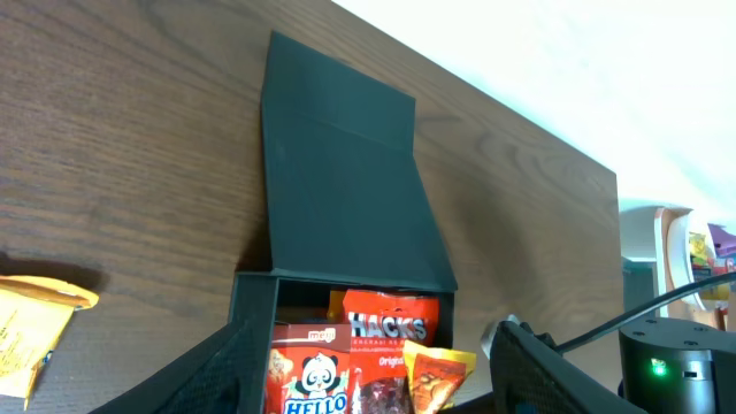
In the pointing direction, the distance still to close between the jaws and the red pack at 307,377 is 12 cm.
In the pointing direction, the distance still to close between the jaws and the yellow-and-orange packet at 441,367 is 16 cm.
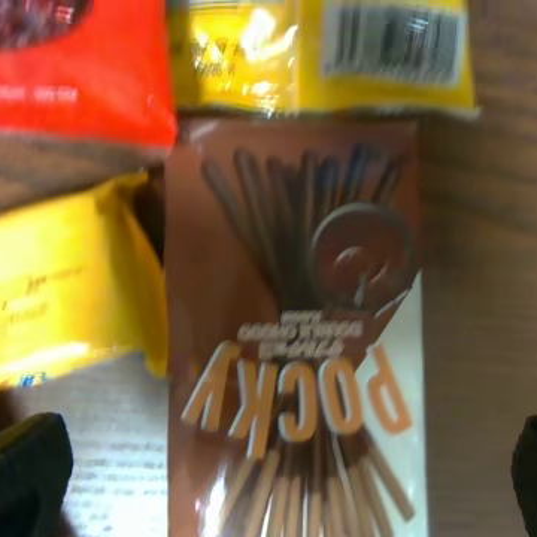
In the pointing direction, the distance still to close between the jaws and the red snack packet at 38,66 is 7 cm.
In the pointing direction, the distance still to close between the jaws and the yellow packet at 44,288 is 5 cm.
